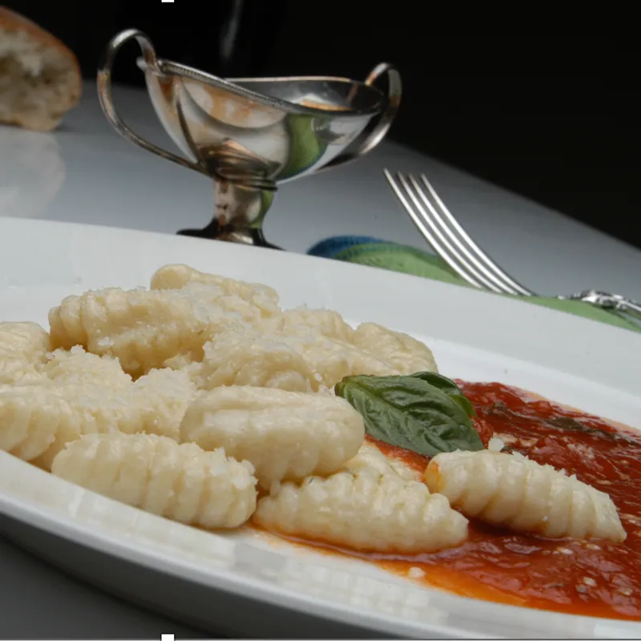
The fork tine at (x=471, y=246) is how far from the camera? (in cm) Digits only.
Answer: 51
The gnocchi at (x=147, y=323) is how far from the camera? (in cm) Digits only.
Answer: 33
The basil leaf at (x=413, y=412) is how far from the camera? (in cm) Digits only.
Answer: 33
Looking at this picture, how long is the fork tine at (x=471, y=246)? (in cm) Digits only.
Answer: 5
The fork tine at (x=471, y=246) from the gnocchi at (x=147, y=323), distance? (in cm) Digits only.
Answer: 20
